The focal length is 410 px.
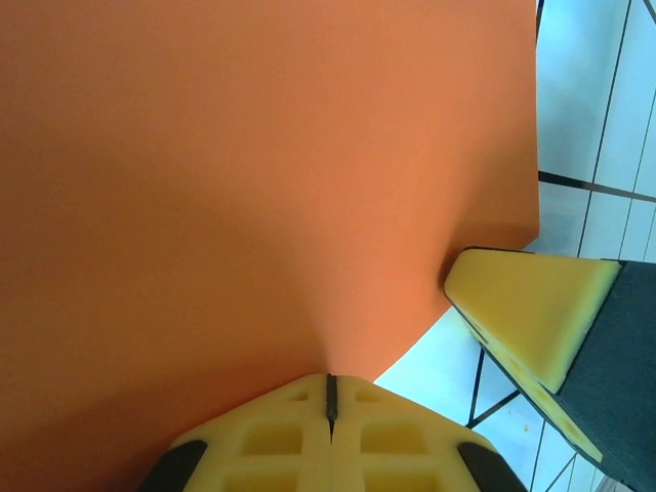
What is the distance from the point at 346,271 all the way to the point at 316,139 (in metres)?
0.030

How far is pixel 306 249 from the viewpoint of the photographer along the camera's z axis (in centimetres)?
8.2

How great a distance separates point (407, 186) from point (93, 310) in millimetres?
74

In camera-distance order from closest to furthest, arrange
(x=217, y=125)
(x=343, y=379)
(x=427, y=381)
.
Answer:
(x=217, y=125), (x=343, y=379), (x=427, y=381)

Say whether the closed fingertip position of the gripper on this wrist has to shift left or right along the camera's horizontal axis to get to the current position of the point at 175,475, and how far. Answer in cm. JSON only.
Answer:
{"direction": "left", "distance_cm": 2.3}

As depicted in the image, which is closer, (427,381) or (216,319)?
(216,319)

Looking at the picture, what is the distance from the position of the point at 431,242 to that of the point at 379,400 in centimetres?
5.2

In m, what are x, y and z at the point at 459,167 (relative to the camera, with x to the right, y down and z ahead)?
(0.039, -0.024, 0.118)

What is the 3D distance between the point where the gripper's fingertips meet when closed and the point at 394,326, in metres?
0.027

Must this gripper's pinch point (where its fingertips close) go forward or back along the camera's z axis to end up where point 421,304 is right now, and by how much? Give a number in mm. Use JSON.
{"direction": "forward", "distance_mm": 24}

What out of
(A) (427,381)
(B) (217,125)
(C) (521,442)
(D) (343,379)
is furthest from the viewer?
(C) (521,442)

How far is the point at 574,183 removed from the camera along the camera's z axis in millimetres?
191

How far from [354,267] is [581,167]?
15.9 centimetres

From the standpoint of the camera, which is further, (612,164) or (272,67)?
(612,164)

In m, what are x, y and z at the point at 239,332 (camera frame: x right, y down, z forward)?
(-0.016, 0.015, 0.073)

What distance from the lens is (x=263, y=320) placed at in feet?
0.253

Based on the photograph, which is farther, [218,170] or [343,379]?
[343,379]

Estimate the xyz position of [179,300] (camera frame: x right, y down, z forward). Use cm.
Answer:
(-2.3, 0.8, 6.4)

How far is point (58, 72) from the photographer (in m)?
0.048

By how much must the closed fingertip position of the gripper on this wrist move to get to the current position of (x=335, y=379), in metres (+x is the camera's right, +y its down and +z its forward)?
(0.001, -0.006, -0.007)

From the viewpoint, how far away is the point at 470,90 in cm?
11.4

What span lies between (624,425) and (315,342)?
0.245 feet

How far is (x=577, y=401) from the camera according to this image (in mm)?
95

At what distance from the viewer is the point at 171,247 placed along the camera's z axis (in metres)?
0.062

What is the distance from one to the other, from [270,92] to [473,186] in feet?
0.259

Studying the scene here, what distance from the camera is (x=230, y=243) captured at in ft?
0.227

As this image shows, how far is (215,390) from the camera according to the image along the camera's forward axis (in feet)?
0.238
